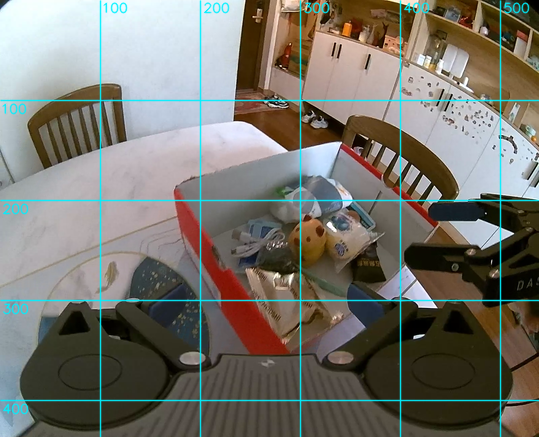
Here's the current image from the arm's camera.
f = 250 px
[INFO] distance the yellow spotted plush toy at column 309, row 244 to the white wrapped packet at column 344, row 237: 5 centimetres
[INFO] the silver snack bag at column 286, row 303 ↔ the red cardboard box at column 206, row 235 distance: 11 centimetres
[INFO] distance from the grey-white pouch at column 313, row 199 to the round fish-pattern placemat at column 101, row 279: 30 centimetres
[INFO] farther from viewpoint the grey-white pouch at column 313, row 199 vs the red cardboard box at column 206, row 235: the grey-white pouch
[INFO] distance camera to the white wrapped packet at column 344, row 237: 31 centimetres
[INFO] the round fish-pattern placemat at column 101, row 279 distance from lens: 28 centimetres
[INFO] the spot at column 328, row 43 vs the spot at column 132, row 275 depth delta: 156 centimetres
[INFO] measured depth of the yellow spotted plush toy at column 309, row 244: 30 centimetres
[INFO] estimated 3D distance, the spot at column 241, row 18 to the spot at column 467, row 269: 134 centimetres
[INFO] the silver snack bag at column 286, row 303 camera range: 25 centimetres
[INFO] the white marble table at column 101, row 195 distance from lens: 39 centimetres
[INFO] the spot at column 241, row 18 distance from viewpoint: 92 centimetres
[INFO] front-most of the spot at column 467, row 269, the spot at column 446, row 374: the spot at column 446, row 374
